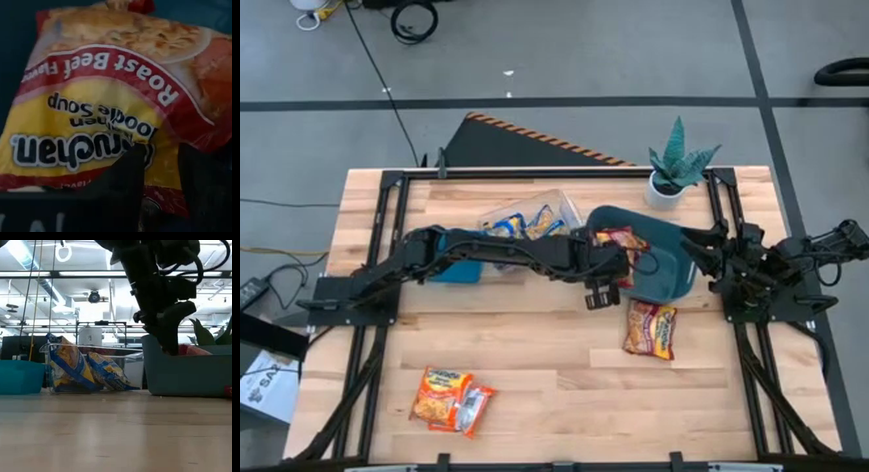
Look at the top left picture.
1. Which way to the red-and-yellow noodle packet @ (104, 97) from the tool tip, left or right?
Should be left.
